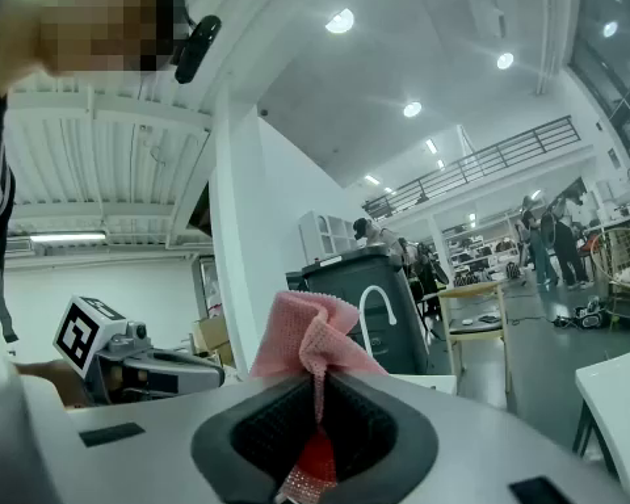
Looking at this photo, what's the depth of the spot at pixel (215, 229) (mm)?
1803

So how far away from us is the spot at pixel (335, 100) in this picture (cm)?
354.2

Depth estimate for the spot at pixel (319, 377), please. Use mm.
93

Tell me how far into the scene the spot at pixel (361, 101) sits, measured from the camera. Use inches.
143.2

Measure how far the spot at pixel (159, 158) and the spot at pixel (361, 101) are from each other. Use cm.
390.5

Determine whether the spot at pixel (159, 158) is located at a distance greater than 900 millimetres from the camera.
Yes

